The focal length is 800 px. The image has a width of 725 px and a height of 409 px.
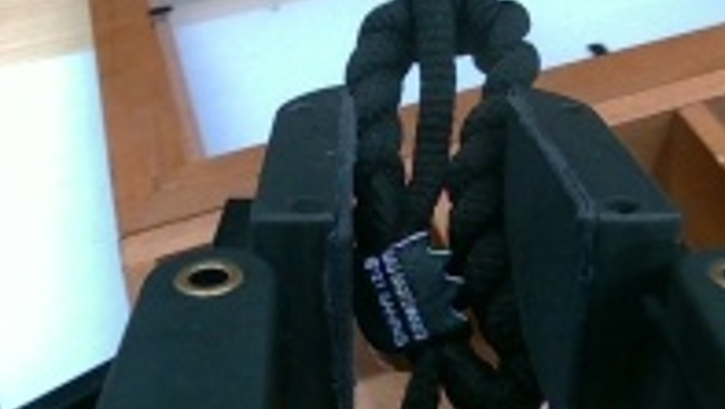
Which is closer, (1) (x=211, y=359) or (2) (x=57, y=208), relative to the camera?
(1) (x=211, y=359)

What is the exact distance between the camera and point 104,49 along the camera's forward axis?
22.9 centimetres

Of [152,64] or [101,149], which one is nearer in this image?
[152,64]

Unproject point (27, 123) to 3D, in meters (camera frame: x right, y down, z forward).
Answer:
(-0.109, -0.027, 0.262)

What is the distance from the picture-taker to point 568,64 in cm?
19.8

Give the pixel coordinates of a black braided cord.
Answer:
(439,119)

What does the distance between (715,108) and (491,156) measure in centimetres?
11.1

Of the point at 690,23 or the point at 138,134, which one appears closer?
the point at 138,134

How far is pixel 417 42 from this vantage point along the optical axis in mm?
106

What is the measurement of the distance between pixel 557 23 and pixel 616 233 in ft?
0.678

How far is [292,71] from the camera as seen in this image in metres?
0.262

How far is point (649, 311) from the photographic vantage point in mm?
78

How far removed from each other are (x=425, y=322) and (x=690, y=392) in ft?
0.116

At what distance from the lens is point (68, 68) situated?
0.278 metres

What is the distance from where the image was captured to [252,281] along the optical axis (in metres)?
0.073

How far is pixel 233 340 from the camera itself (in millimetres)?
66

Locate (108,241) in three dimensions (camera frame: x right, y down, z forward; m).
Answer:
(-0.073, 0.010, 0.230)
